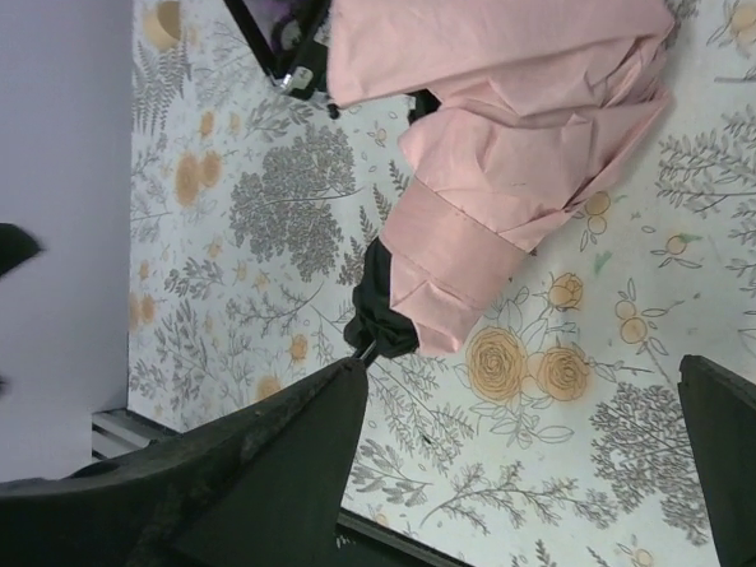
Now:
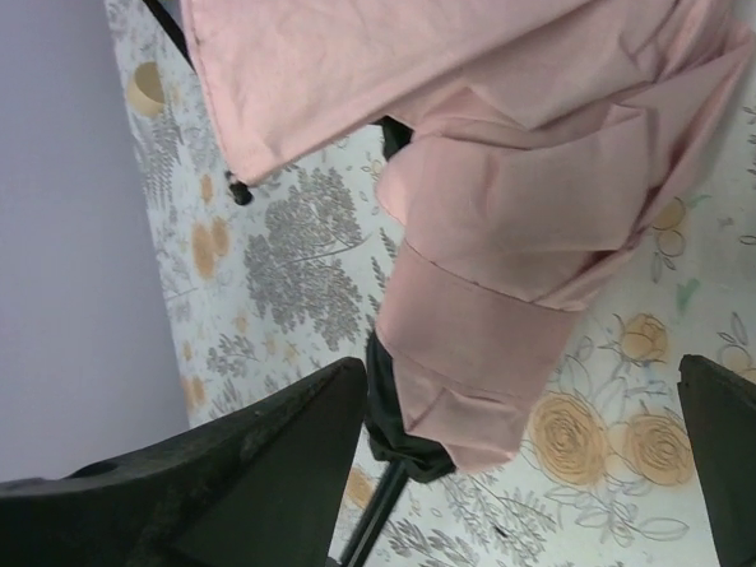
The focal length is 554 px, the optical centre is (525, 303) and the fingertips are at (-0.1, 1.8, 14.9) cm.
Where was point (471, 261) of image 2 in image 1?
[463, 195]
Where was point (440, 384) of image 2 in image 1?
[423, 276]
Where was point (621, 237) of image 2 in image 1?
[562, 202]
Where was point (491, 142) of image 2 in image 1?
[495, 119]
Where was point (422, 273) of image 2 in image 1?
[426, 198]
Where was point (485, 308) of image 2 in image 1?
[465, 230]
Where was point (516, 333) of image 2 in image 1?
[482, 251]
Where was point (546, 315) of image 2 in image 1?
[503, 244]
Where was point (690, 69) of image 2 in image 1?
[625, 105]
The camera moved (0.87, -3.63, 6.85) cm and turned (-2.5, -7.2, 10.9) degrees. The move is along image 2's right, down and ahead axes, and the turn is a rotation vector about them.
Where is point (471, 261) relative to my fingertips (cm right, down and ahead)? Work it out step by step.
Same point in image 1: (463, 195)
Lens distortion: small
Without the rotation = (463, 195) rotated by (2.5, 7.2, -10.9) degrees = (511, 178)
Parallax in y = 178 - 261 = -83 px
Pixels from centre = 178 - 303 = -125 px
Depth = (focal length · move down - pixels from centre · move ahead) / parallax = (554 · (-3.63) - (-125) · 6.85) / (-83) = (-2011.02 - (-856.25)) / (-83) = -1154.77 / (-83) = 13.9 cm
Right of the camera = (x - centre x) · depth / focal length = (471 - 525) · 13.9 / 554 = -1.4 cm
Down from the camera = (y - centre y) · depth / focal length = (261 - 303) · 13.9 / 554 = -1.1 cm
From the fingertips = (right, down, depth) - fingertips = (-1.4, -1.1, 13.9) - (-0.1, 1.8, 14.9) = (-1.3, -2.9, -1.0) cm
Between the fingers? no
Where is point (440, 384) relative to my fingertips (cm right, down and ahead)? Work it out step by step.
Same point in image 1: (423, 276)
Lens distortion: small
Without the rotation = (423, 276) rotated by (2.5, 7.2, -10.9) degrees = (488, 265)
Parallax in y = 265 - 384 = -119 px
Pixels from centre = 265 - 303 = -38 px
Depth = (focal length · move down - pixels from centre · move ahead) / parallax = (554 · (-3.63) - (-38) · 6.85) / (-119) = (-2011.02 - (-260.3)) / (-119) = -1750.72 / (-119) = 14.7 cm
Right of the camera = (x - centre x) · depth / focal length = (440 - 525) · 14.7 / 554 = -2.3 cm
Down from the camera = (y - centre y) · depth / focal length = (384 - 303) · 14.7 / 554 = 2.1 cm
From the fingertips = (right, down, depth) - fingertips = (-2.3, 2.1, 14.7) - (-0.1, 1.8, 14.9) = (-2.2, 0.3, -0.2) cm
Between the fingers? maybe
